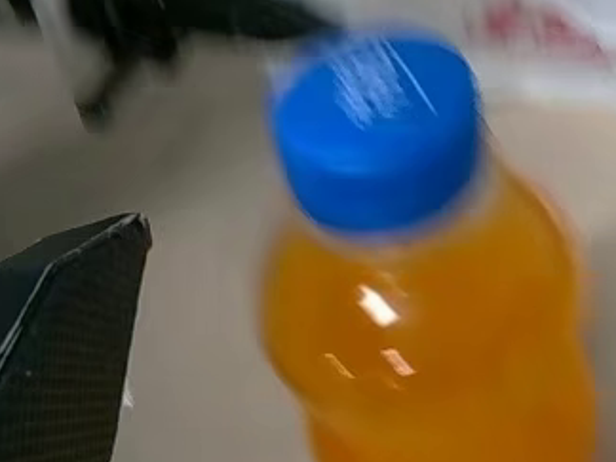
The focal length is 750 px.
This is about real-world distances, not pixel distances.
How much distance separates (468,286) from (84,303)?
0.183 feet

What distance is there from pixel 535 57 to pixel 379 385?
22.1 cm

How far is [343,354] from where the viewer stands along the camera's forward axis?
0.119m

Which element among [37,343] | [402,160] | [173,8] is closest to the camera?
[37,343]

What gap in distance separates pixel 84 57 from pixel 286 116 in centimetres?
23.3

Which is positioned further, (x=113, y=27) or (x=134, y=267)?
(x=113, y=27)

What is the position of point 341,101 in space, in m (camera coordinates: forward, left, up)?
(0.100, -0.005, 0.017)

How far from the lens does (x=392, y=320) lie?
0.372ft

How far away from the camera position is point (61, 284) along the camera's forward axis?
0.075 meters

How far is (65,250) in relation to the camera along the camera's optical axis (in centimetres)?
8.0

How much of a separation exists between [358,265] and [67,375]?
0.163 feet

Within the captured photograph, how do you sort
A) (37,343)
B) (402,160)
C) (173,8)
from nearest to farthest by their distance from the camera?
1. (37,343)
2. (402,160)
3. (173,8)

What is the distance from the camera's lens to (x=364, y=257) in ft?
0.365

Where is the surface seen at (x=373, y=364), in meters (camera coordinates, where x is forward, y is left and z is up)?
(0.117, -0.010, -0.020)

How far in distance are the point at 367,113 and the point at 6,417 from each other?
56mm

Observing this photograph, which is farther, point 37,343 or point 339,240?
point 339,240

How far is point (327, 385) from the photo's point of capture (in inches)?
4.80

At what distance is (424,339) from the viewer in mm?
113

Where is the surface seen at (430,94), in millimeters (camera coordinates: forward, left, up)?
(97, -16, 18)

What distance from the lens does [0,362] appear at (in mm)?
65

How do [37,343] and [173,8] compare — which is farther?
[173,8]

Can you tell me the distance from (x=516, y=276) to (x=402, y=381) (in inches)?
0.94

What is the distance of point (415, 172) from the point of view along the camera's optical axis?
96 millimetres
